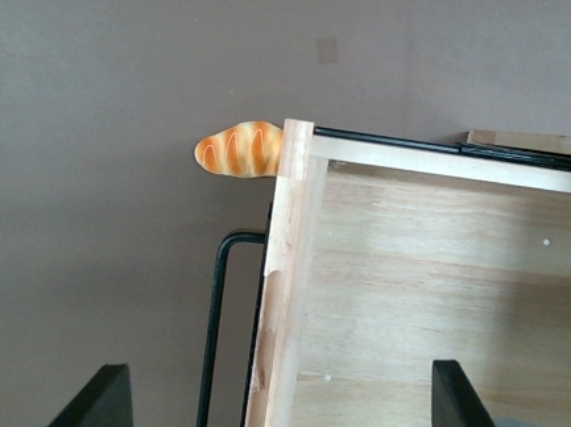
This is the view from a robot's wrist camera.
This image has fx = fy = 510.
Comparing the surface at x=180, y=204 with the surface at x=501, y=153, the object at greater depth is the surface at x=180, y=204.
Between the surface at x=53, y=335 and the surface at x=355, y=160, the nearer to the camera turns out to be the surface at x=355, y=160.
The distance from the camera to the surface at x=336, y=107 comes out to 587 mm.
